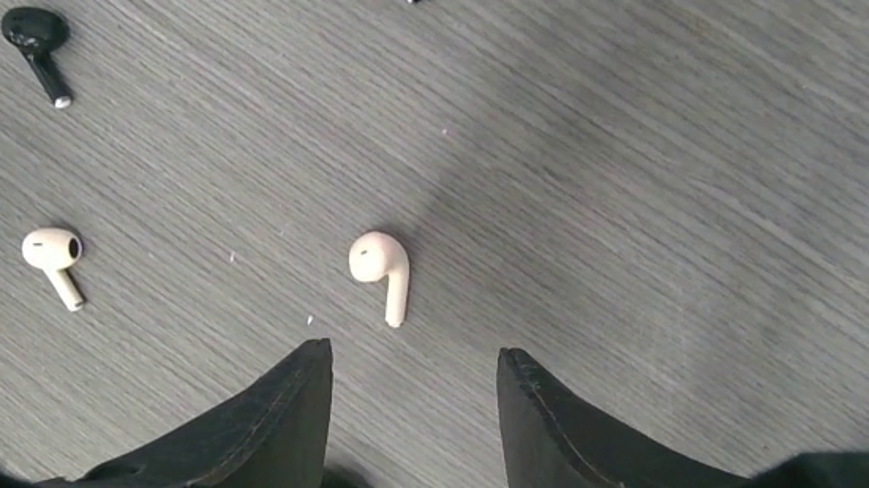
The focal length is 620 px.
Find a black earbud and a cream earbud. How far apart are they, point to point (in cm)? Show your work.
Black earbud: pixel (32, 29), depth: about 19.8 cm
Cream earbud: pixel (52, 250), depth: about 21.7 cm
Difference across the image: about 7.0 cm
Depth difference = 21.7 - 19.8 = 1.9 cm
Straight-line distance = sqrt(difference across the image^2 + depth difference^2) = sqrt(7.0^2 + 1.9^2) = 7.3 cm
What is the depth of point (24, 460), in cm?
26.1
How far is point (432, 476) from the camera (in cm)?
21.7
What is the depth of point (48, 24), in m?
0.199
